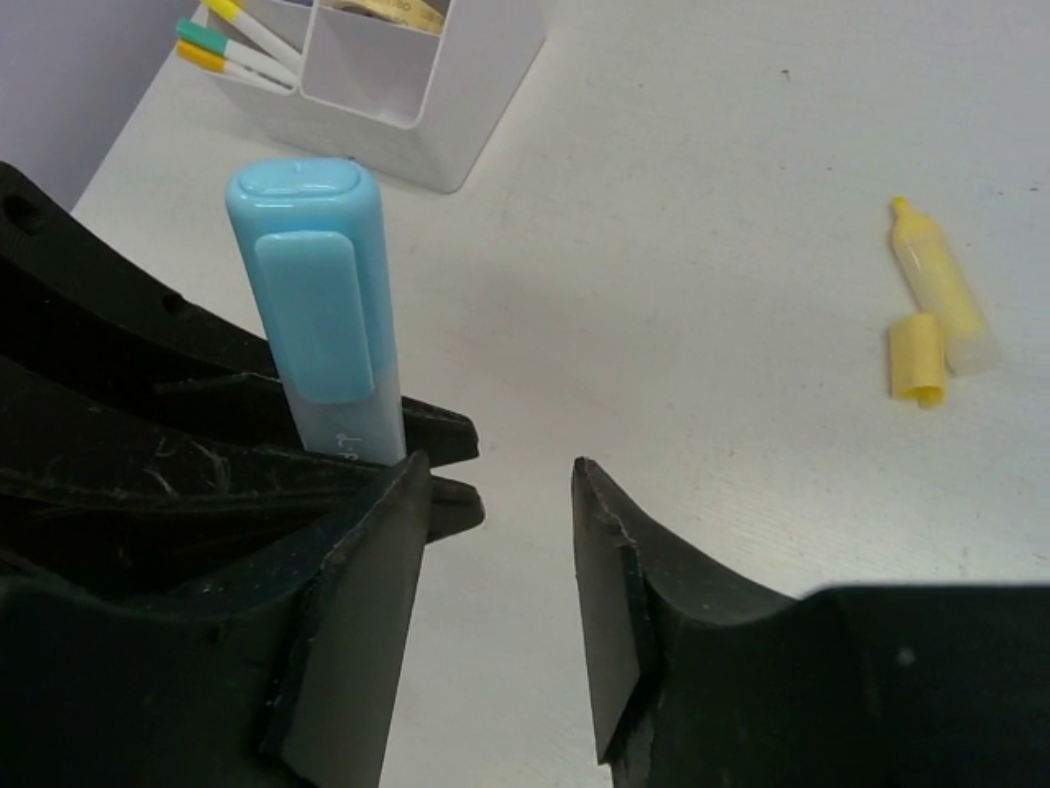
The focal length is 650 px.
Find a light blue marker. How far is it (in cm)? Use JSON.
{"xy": [304, 214], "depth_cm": 9.8}
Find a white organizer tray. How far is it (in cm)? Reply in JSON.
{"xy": [402, 99], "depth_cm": 43.0}
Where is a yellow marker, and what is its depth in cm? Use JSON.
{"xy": [924, 255], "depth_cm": 32.9}
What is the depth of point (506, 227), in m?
0.415
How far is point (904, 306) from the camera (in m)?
0.337
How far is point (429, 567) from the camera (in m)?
0.364
